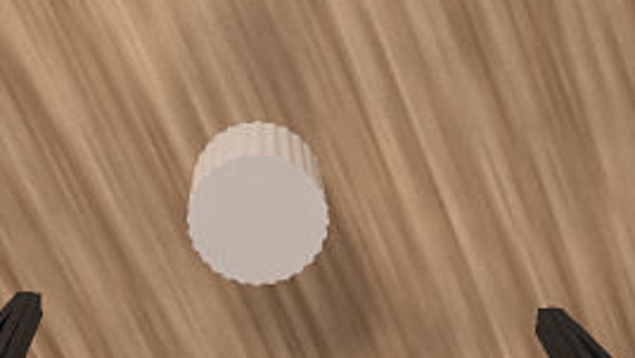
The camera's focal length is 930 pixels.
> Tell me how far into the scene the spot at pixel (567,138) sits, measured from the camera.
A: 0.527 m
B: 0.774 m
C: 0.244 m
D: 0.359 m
C
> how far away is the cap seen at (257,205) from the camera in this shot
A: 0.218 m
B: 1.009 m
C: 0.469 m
A
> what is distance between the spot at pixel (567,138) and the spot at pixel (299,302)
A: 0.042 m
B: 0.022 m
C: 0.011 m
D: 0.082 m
D
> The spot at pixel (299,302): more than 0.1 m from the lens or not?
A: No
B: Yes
B
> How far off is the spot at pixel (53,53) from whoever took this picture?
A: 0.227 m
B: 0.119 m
A
